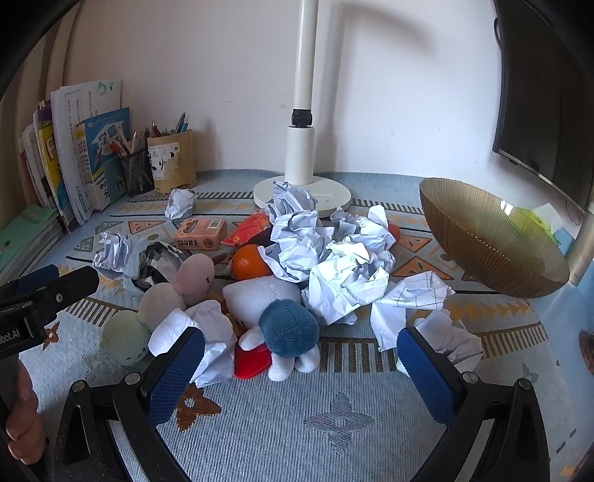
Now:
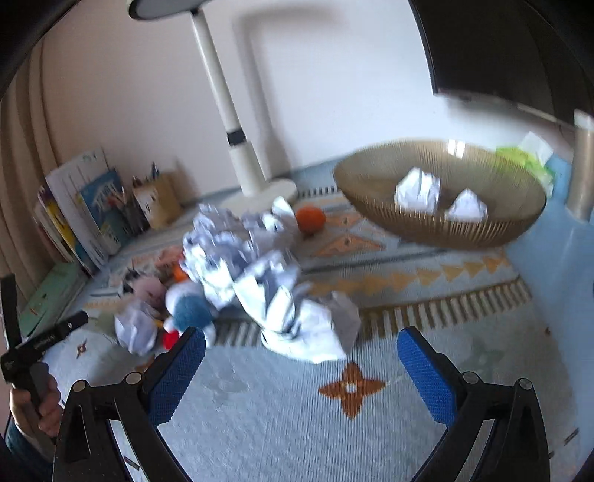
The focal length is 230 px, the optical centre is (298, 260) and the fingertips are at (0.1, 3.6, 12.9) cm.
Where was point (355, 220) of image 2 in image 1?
[419, 245]
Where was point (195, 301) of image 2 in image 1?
[302, 312]
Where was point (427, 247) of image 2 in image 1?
[482, 285]
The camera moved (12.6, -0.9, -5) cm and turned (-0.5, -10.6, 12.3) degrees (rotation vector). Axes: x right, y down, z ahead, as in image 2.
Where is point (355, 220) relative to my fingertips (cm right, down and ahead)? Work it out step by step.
Match in image 1: (419, 245)
Lens distortion: too large to triangulate
Estimated depth ≈ 29.2 cm
Right of the camera ≈ 7.5 cm
Down from the camera ≈ -5.3 cm
From the fingertips = (right, down, depth) − fingertips = (7.5, -5.3, 29.2) − (0.1, 3.6, 12.9) = (7.4, -8.9, 16.3) cm
Between the fingers? no
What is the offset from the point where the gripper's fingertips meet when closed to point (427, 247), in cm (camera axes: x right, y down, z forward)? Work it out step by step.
Match in image 1: (482, 285)
Lens distortion: too large to triangulate
Estimated depth ≈ 22.0 cm
Right of the camera ≈ 14.0 cm
Down from the camera ≈ -1.4 cm
From the fingertips = (right, down, depth) − fingertips = (14.0, -1.4, 22.0) − (0.1, 3.6, 12.9) = (13.9, -5.0, 9.1) cm
Between the fingers? no
